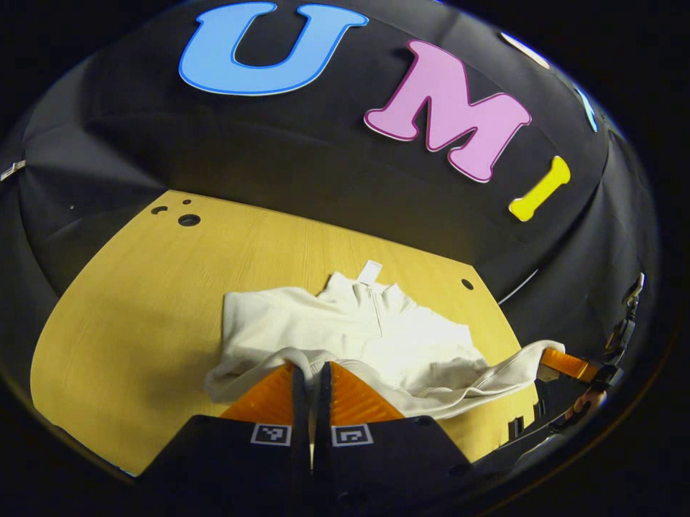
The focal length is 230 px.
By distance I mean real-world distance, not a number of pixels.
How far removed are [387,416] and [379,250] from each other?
580 millimetres

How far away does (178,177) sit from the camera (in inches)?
17.87

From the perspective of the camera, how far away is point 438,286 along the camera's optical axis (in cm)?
61.2

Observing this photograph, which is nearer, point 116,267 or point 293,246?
point 116,267

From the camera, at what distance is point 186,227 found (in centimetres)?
43.0

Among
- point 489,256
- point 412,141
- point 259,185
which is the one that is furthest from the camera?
point 489,256

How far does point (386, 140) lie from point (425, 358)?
478 millimetres

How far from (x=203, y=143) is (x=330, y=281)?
0.453m

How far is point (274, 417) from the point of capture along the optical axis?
0.232ft

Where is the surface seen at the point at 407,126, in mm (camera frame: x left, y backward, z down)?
(-129, -363, -286)

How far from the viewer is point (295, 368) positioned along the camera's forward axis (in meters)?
0.124

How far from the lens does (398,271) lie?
59.5 centimetres

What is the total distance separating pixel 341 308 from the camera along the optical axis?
0.411 metres

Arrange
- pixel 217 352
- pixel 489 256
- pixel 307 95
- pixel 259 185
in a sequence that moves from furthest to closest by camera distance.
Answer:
pixel 489 256, pixel 259 185, pixel 307 95, pixel 217 352

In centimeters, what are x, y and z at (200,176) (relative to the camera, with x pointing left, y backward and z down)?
(36.0, -46.8, -24.6)

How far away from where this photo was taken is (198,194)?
0.530 m

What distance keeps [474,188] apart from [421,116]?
0.244 m

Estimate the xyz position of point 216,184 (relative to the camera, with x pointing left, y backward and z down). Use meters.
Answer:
(0.324, -0.500, -0.221)

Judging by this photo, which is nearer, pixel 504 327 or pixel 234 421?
pixel 234 421

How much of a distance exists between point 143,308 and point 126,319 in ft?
0.127

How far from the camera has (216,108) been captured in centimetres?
31.1

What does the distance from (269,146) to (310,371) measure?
0.477 metres

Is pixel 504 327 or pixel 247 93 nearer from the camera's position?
pixel 247 93
